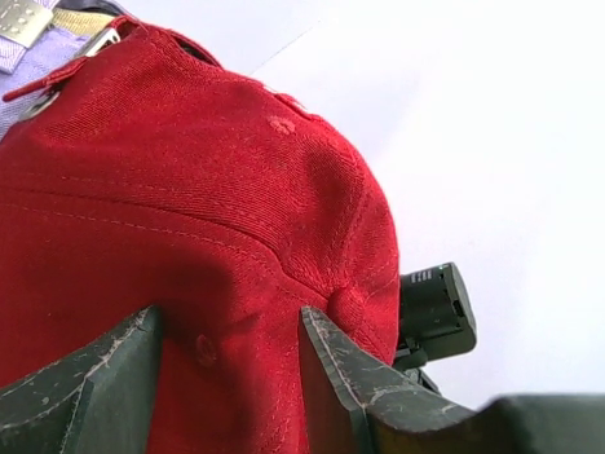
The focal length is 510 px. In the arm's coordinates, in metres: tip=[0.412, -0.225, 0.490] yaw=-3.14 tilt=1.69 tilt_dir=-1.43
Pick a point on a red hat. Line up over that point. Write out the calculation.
Red hat: pixel (176, 185)
Going straight down, the gripper lands at: (227, 318)
Offset right in the picture ≈ -0.038 m
Offset up in the picture ≈ 0.011 m
Picture right, in the arm's axes = (cos(yaw), sin(yaw)) = (cos(-3.14), sin(-3.14)) = (-1.000, -0.002)
Picture up, in the arm's axes = (-sin(yaw), cos(yaw)) = (0.002, -1.000)
Move = offset right × picture right + offset up × picture up = -0.038 × (-1.000, -0.002) + 0.011 × (0.002, -1.000) = (0.038, -0.011) m
Goal = tip + move = (0.412, -0.225) + (0.038, -0.011) = (0.450, -0.236) m
Distance to move = √(0.038² + (-0.011)²) = 0.040 m
Lined up to begin with (within 0.02 m)? 0.040 ≥ 0.02, so no
